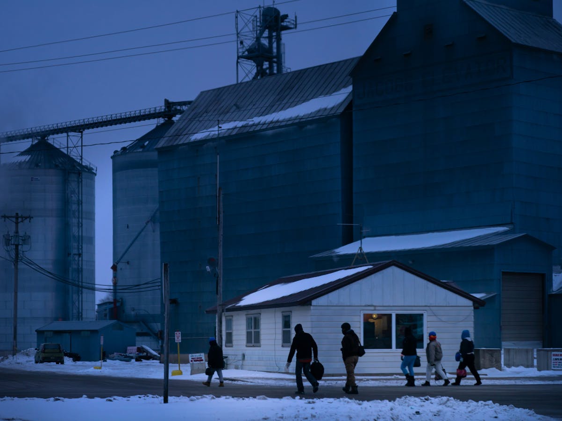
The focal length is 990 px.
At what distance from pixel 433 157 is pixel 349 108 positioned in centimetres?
761

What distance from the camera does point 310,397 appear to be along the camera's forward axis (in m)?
25.3

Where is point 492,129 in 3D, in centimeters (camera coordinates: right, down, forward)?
(1144, -437, 5384)

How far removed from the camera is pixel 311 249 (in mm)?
61881

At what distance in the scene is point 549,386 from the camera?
1233 inches

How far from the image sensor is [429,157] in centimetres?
5670

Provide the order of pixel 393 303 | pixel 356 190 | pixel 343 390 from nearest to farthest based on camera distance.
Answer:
pixel 343 390 → pixel 393 303 → pixel 356 190

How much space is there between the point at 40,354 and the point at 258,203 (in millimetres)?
18639

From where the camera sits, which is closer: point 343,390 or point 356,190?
point 343,390

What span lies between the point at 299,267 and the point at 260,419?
143ft

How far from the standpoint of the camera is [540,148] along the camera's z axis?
54381 mm

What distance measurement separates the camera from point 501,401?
77.2 feet

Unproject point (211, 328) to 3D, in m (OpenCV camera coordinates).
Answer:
(-4.83, 8.19, 68.68)

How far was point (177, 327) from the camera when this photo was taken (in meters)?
71.0

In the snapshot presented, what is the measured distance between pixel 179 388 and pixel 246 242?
35.8 m

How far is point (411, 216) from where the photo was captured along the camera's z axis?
57685 mm

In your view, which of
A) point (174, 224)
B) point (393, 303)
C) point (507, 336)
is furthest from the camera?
point (174, 224)

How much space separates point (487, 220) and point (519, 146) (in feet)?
14.2

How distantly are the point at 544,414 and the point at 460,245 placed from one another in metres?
31.1

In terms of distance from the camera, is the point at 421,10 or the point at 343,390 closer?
the point at 343,390

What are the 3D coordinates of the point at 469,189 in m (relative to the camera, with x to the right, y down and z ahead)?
(10.37, -1.15, 54.73)

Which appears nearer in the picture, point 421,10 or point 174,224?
point 421,10

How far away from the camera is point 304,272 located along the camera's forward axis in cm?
6172
